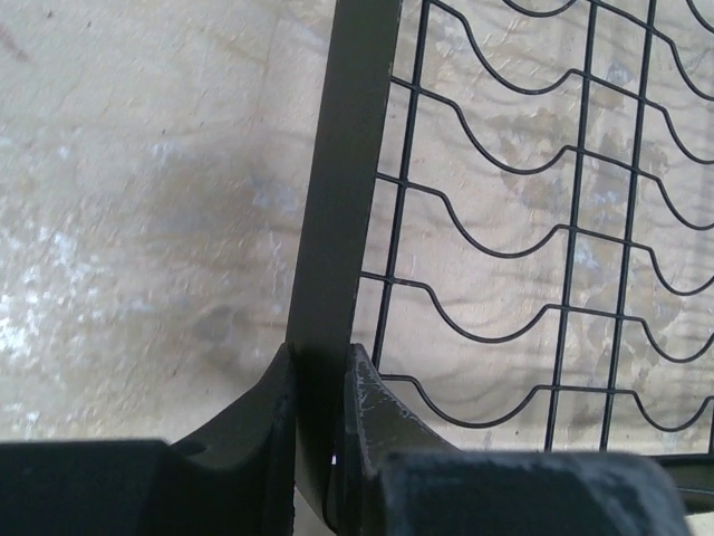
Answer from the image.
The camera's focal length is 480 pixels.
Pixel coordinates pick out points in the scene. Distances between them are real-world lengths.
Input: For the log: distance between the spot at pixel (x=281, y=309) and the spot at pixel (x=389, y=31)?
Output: Around 10.2 centimeters, point to point.
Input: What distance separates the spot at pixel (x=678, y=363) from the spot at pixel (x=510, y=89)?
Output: ~19.5 centimeters
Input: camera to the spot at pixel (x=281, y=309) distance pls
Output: Maybe 18.2 centimeters.
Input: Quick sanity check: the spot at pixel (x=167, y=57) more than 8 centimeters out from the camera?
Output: Yes
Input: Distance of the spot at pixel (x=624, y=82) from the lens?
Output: Approximately 26.0 centimeters.
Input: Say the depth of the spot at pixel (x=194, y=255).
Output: Its depth is about 16.8 centimeters.
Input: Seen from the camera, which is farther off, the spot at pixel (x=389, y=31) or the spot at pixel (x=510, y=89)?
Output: the spot at pixel (x=510, y=89)
